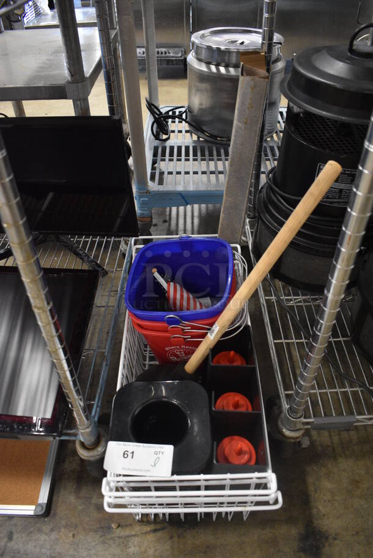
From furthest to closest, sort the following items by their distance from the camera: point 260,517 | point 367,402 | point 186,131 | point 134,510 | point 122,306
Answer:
1. point 186,131
2. point 122,306
3. point 367,402
4. point 260,517
5. point 134,510

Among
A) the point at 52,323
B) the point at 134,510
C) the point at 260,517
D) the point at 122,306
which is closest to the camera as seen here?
the point at 52,323

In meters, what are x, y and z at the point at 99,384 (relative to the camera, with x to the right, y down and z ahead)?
(-0.19, 0.24, 0.89)

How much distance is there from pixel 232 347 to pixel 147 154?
896mm

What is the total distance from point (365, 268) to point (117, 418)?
0.61 metres

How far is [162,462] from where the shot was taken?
64cm

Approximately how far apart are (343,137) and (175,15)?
2.27 metres

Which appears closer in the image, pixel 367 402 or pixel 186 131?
pixel 367 402

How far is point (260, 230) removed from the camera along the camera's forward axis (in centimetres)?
110

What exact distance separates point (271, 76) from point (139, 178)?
23.6 inches

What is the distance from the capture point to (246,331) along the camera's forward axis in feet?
2.86

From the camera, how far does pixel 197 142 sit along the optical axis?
1.57 metres

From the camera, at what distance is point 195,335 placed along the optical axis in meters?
0.85

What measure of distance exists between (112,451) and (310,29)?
290cm

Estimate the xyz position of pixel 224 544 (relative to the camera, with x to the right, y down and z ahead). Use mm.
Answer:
(76, 529, 792)

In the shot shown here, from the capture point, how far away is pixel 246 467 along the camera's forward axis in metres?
0.66

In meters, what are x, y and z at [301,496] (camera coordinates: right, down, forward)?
(0.25, 0.47, 0.86)

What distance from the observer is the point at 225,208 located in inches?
40.8

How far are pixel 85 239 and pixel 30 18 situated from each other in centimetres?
194

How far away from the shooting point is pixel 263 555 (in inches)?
30.6

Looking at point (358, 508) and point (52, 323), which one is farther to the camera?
point (358, 508)

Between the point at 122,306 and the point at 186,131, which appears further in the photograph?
the point at 186,131

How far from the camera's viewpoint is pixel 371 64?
772 mm
